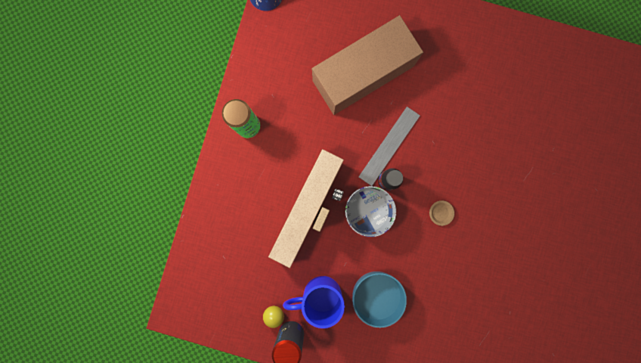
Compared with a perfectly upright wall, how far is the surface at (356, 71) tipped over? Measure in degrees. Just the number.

90

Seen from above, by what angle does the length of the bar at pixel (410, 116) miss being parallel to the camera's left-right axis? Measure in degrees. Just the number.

55

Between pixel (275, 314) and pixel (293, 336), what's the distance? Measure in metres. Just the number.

0.075

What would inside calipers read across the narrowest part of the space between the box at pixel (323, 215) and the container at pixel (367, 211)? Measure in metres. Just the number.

0.033

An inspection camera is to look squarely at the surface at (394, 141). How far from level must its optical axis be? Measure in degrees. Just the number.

90

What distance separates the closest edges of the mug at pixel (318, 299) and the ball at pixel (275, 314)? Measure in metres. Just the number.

0.022

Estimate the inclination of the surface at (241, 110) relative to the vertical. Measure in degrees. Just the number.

90

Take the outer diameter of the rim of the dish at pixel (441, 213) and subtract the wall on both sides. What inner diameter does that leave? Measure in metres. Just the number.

0.044

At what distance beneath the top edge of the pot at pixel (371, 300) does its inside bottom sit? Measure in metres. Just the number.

0.039

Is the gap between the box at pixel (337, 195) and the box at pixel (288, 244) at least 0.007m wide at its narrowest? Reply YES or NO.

YES

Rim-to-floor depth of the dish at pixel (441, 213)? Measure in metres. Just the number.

0.007

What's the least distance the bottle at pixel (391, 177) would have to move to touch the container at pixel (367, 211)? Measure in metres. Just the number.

0.007

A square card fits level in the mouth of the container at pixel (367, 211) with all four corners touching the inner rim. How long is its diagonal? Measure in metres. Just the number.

0.097

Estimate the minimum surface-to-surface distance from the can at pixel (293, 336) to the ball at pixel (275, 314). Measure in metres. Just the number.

0.005

